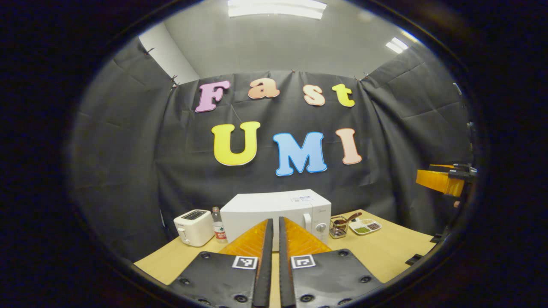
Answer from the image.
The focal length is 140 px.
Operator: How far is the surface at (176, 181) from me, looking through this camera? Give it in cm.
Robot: 79 centimetres
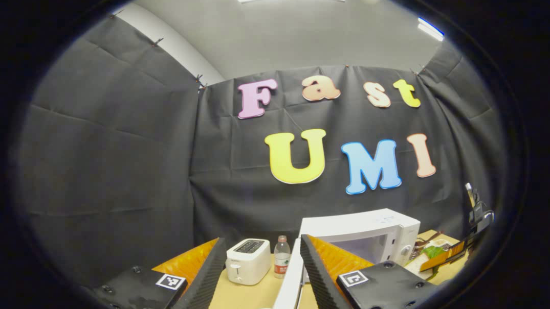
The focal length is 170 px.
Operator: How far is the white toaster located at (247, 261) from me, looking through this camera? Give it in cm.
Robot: 44 centimetres
